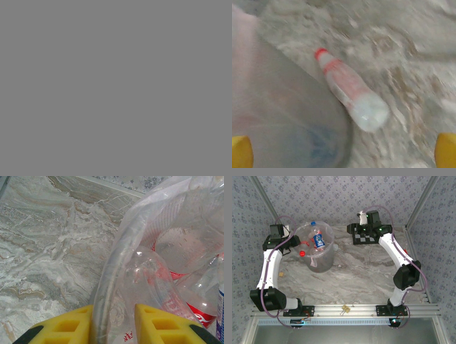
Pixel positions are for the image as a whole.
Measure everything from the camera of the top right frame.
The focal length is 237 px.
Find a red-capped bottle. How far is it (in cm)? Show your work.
Pixel: (349, 90)
Opposite edges: (338, 99), (360, 77)
Size in pixels = √((360 - 338)² + (99 - 77)²) = 31 px
Physical size ≈ 5.2 cm
Depth = focal length × physical size / size in pixels = 237 × 5.2 / 31 = 39.8 cm
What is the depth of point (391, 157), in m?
0.36
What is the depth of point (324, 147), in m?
0.32
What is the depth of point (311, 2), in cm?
62.4
